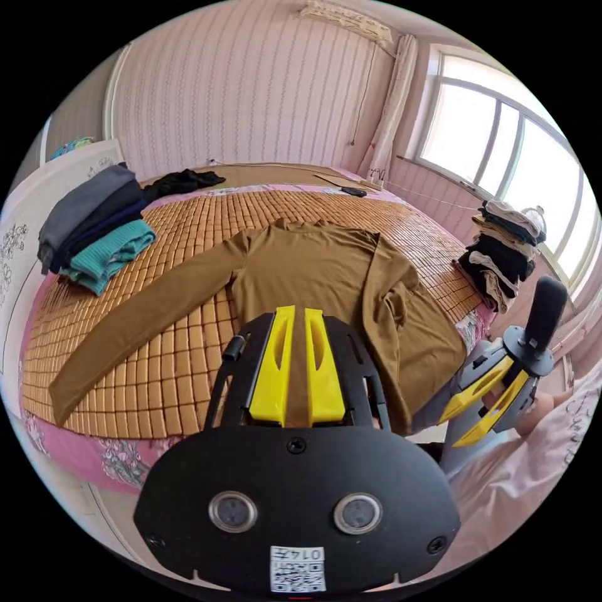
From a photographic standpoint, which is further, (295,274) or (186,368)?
(295,274)

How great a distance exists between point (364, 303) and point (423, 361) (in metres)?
0.168

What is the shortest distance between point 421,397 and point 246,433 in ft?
1.122

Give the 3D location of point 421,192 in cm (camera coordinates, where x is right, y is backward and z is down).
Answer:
(123.3, -136.4, -120.5)

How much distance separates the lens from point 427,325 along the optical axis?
0.342m

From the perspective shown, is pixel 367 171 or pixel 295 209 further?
pixel 367 171

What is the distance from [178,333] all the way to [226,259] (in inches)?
8.02

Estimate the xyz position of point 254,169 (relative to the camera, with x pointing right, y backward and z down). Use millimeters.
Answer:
(-393, -1124, -1099)

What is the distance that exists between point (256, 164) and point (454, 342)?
6.159 feet

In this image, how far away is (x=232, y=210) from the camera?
0.568 metres

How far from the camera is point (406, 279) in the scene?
0.418 meters

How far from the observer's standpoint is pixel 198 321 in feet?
0.891

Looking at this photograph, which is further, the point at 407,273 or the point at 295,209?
the point at 295,209

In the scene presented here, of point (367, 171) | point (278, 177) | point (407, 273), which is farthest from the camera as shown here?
point (367, 171)

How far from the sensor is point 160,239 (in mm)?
411

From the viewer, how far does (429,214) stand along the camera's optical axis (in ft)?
4.510

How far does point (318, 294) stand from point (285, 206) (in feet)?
1.578

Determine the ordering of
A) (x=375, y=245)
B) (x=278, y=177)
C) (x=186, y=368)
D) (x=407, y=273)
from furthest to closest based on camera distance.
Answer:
(x=278, y=177) → (x=375, y=245) → (x=407, y=273) → (x=186, y=368)

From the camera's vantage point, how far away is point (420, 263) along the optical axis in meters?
0.521

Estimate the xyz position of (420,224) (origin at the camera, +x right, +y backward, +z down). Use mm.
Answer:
(687, -835, -485)

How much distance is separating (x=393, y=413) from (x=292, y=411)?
0.161 metres

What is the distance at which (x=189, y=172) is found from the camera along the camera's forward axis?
0.677 meters

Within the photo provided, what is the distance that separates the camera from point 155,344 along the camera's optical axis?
0.228 m
